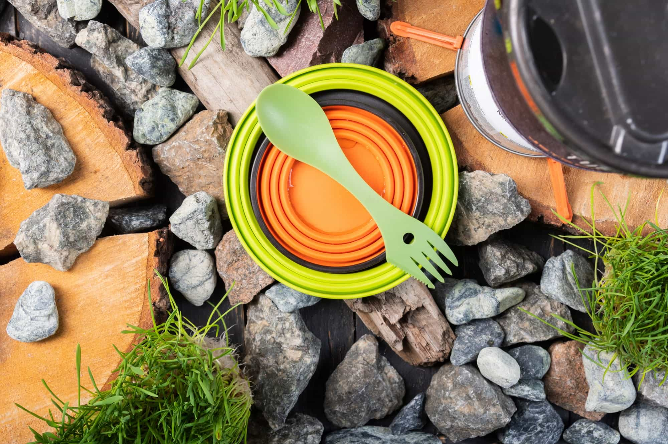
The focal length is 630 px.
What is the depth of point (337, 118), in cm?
38.4
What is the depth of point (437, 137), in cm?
38.1
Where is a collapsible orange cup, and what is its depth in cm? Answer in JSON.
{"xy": [330, 204], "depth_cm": 39.1}
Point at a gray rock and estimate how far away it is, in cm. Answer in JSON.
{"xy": [277, 358], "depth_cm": 41.3}
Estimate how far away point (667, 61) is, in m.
0.27
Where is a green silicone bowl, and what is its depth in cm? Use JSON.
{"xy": [243, 165], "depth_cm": 38.8}
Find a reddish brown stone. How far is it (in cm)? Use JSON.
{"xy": [197, 155], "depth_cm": 41.1}
